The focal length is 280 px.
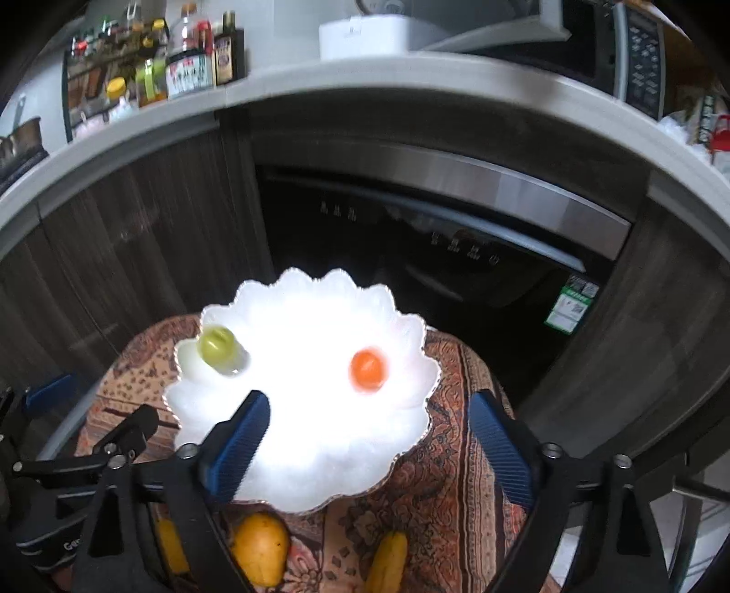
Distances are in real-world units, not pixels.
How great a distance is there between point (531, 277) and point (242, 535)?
41.8 cm

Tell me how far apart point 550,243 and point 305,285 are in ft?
1.022

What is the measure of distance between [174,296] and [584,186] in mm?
667

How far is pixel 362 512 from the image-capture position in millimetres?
218

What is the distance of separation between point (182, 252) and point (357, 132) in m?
0.382

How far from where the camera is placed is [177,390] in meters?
0.241

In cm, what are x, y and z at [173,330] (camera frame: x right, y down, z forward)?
(-31.3, 2.7, 37.6)

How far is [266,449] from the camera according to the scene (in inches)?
10.05

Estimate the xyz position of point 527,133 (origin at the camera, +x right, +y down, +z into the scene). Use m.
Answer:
(0.162, -0.184, 0.209)

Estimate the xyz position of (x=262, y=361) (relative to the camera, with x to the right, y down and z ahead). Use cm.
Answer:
(-13.3, 6.0, 33.4)

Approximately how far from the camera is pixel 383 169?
33.2cm

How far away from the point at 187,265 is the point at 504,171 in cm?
54.7

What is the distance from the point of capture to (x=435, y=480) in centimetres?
24.0

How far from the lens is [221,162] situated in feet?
1.410

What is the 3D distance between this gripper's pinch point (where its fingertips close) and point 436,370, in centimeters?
14.4

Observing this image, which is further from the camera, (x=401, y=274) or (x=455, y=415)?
(x=401, y=274)

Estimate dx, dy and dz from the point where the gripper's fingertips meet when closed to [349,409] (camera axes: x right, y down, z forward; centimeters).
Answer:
(-2.1, 6.8, 16.6)

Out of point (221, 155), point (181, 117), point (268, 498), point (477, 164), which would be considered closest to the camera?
point (268, 498)

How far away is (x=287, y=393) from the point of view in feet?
1.020

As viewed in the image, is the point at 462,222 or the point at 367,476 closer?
the point at 367,476

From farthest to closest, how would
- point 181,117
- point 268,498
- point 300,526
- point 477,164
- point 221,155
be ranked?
point 221,155 → point 181,117 → point 477,164 → point 300,526 → point 268,498

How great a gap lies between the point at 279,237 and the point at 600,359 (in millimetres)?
614

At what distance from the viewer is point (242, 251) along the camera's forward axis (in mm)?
579

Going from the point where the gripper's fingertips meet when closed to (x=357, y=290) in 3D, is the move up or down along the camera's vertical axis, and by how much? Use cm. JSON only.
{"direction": "up", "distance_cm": 6.5}

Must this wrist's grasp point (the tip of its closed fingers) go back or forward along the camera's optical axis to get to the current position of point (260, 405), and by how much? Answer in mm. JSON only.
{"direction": "back", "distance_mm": 26}

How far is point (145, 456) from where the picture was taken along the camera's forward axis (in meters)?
0.228

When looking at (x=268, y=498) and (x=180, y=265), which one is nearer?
(x=268, y=498)
